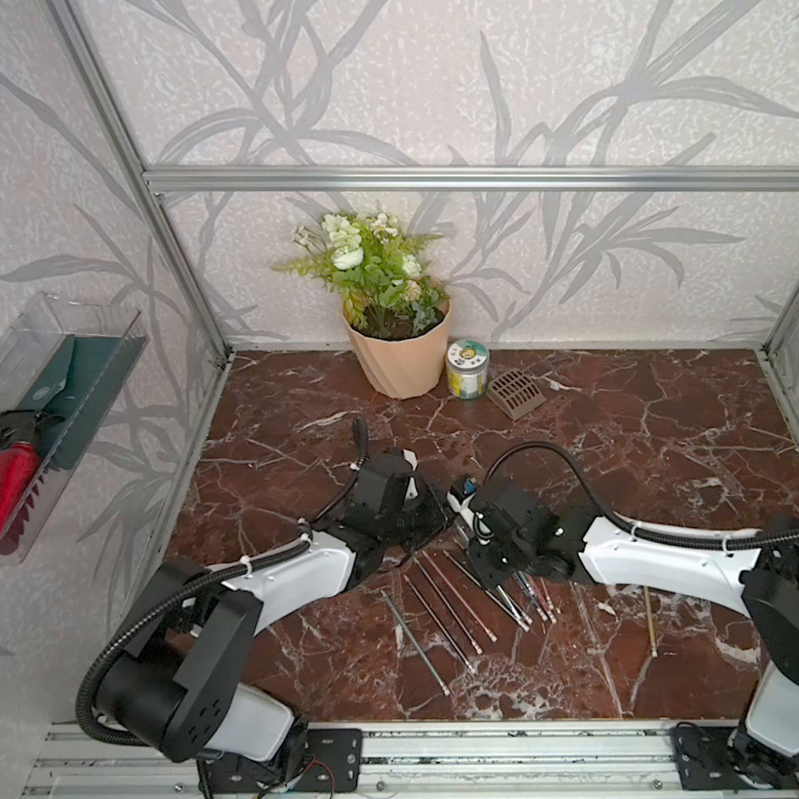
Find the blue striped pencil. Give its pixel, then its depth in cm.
(458, 622), 86.5 cm
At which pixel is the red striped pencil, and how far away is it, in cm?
(460, 598), 88.7 cm
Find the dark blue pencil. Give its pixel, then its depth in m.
(436, 621), 0.866 m
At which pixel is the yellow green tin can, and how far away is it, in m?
(467, 361), 1.092 m
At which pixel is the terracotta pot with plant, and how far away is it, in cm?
(396, 317), 105.9 cm
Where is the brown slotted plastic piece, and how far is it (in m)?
(515, 393), 1.124 m
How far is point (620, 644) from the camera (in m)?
0.85
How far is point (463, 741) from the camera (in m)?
0.78
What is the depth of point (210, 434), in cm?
108.8
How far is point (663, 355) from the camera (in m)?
1.22
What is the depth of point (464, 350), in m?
1.11
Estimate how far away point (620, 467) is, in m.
1.05
